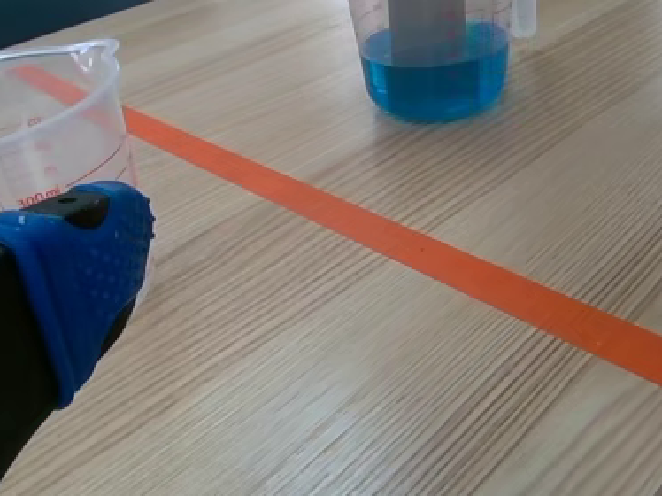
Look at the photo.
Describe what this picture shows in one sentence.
A gripper with a blue textured fingertip is next to a clear plastic measuring cup on a wood-grain table, with an orange strip running across the surface and another clear container holding blue liquid on the far side.
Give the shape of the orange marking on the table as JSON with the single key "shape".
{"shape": "long straight strip"}
Please tell me the depth of pixel column 393, row 360 as seen from the camera. (in cm)
It's roughly 21.7 centimeters from the lens.
Is pixel column 259, row 367 out past 33 centimeters from the camera?
no
Pixel column 586, row 209 vs the solution @ column 438, row 80: is the first one farther from the camera?
no
